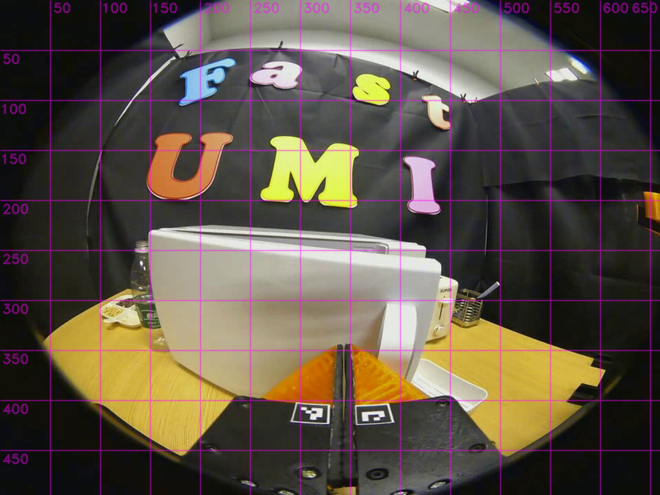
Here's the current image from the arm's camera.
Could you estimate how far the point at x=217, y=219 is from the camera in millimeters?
650
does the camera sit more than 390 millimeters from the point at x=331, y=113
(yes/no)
Yes
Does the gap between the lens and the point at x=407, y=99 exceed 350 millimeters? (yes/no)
Yes
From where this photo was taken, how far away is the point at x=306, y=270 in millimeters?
150
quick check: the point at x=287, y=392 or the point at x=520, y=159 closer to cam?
point at x=287, y=392
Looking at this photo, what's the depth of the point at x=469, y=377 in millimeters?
255
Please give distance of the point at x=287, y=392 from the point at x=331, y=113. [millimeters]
977
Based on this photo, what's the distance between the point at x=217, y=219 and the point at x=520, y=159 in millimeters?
1330
